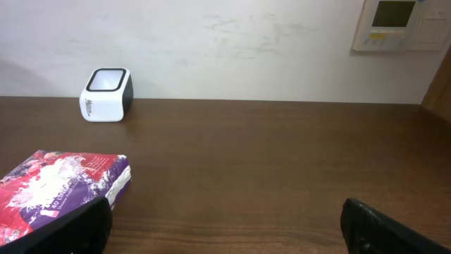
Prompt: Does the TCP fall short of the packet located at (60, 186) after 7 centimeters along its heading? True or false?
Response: True

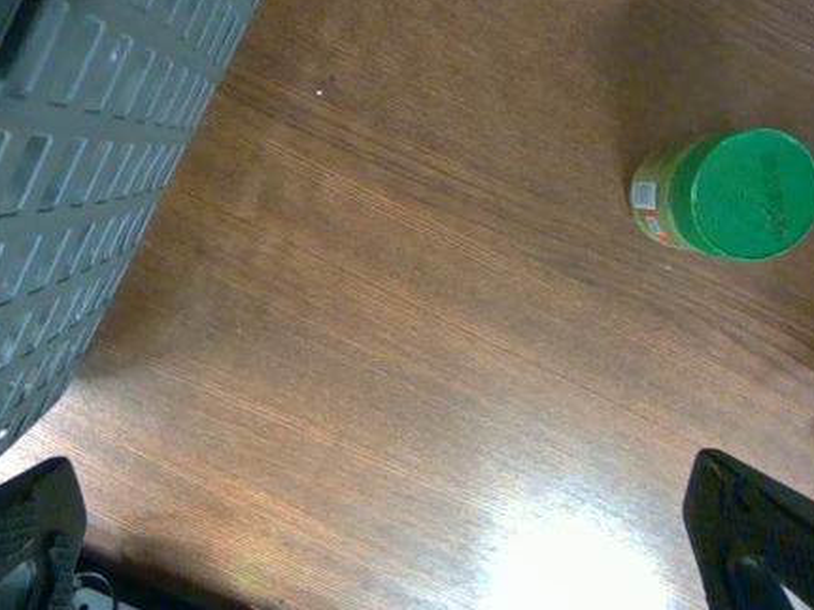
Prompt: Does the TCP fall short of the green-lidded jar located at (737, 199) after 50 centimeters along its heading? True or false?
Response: False

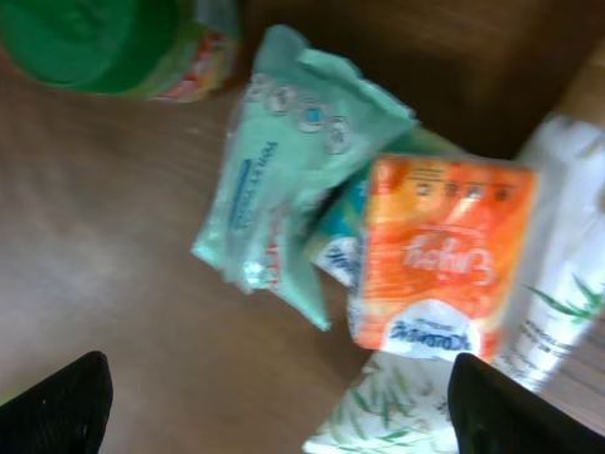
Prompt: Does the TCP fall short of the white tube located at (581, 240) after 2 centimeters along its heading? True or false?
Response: True

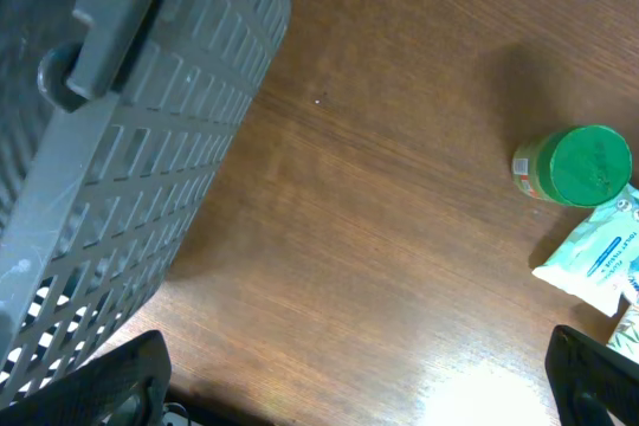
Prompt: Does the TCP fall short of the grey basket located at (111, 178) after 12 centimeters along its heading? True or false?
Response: False

